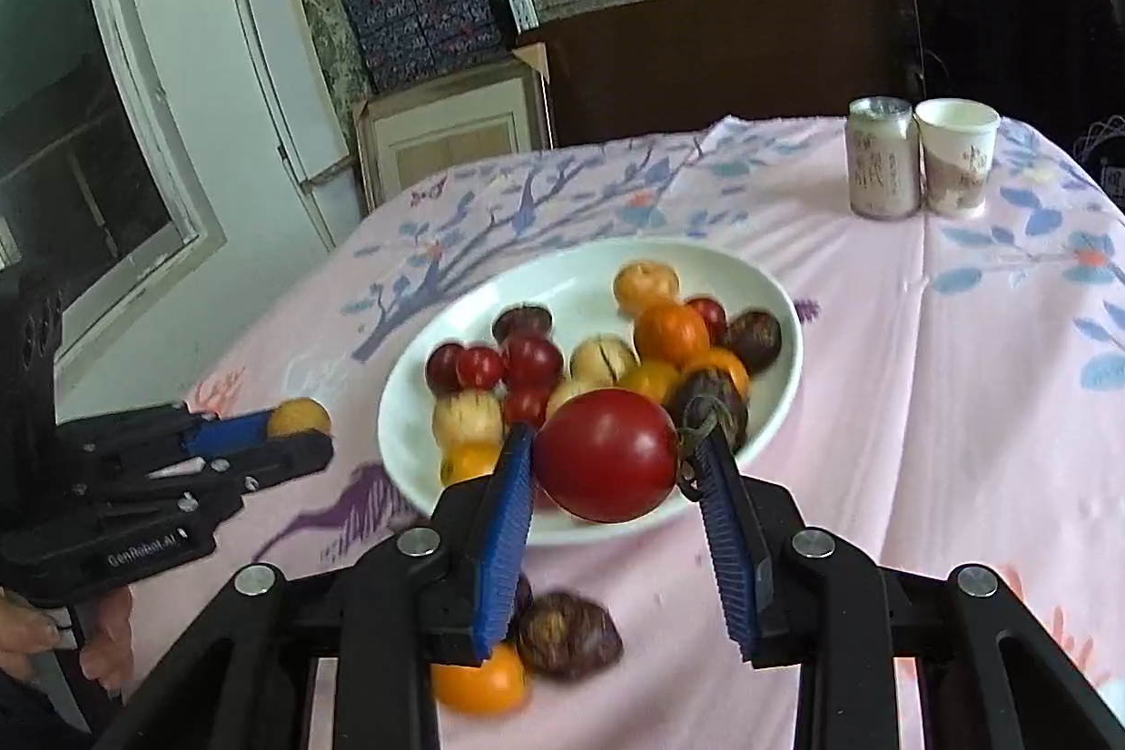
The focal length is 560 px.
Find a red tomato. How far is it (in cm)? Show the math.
Pixel: (606, 449)
Endpoints: (604, 389), (604, 522)
Size in pixels = 522 - 389 = 133 px
Physical size ~ 2.8 cm
Depth = focal length * physical size / size in pixels = 560 * 2.8 / 133 = 11.8 cm
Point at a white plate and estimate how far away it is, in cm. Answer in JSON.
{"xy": [571, 281], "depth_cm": 42.4}
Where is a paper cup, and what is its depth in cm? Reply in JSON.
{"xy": [960, 130], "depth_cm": 35.1}
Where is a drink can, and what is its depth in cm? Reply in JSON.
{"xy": [884, 146], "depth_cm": 39.4}
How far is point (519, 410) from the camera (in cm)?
30.0
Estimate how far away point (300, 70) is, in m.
1.34
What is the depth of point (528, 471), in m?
0.11
